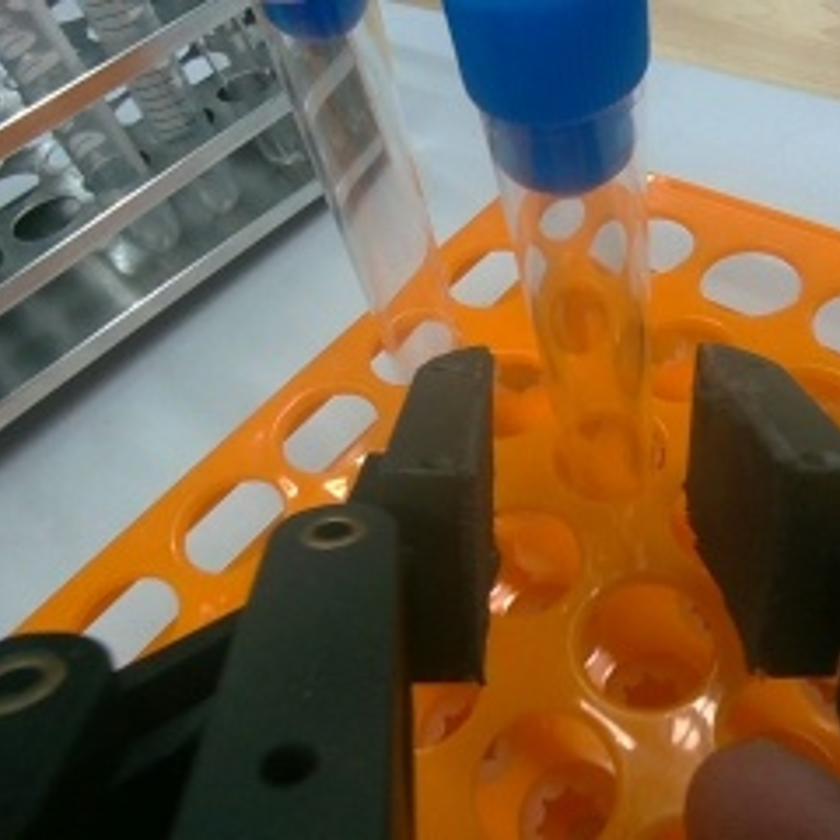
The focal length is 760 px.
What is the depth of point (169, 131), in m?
0.211
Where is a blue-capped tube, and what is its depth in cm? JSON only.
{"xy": [334, 68], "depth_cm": 9.3}
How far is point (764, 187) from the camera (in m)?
0.228
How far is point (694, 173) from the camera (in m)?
0.238
